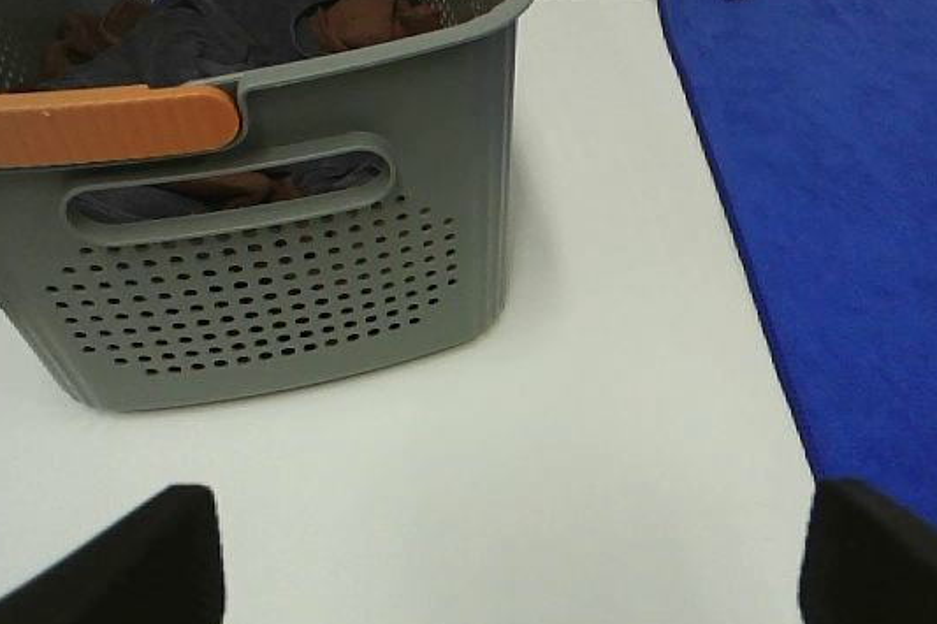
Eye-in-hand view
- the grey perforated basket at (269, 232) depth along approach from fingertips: 10 inches
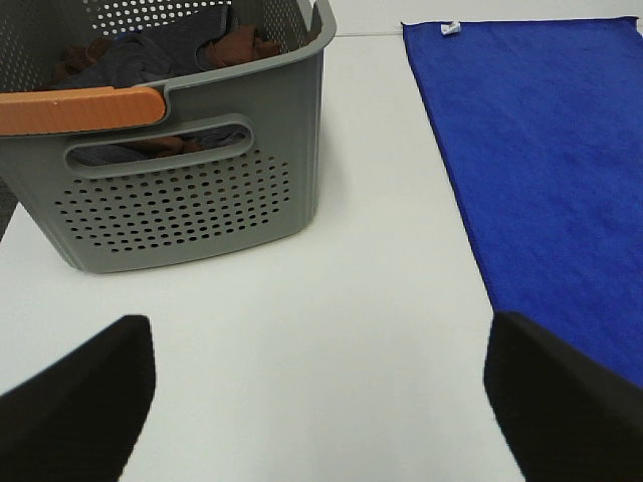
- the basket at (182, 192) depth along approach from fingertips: 10 inches
